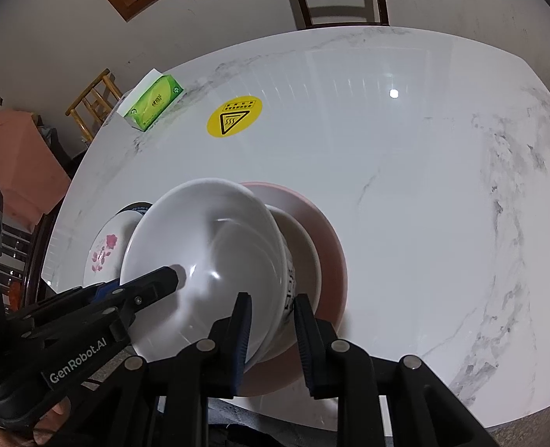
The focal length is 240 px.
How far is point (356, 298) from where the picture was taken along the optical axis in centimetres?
19.7

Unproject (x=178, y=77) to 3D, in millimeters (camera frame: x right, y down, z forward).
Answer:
(-259, -402, 526)

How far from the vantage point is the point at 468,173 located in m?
0.201

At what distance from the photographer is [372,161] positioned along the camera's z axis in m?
0.246

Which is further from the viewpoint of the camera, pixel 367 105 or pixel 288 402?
pixel 367 105

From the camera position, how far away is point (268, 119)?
32.4 cm

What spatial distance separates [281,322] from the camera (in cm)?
10.1

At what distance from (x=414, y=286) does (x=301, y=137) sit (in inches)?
8.47

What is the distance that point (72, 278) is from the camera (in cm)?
35.7

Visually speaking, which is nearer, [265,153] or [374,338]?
[374,338]

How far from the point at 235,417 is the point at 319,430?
3.73 inches

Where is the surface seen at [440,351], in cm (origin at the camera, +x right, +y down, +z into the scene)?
(14.7, 11.0, 15.1)

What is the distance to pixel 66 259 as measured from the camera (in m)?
0.396

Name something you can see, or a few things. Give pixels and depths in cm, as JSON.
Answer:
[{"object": "pink plate", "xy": [325, 239], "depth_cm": 14.4}]

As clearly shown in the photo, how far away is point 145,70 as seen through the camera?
41.86 inches

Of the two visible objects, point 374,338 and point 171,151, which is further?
point 171,151

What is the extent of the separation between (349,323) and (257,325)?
94 mm

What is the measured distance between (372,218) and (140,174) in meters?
0.385
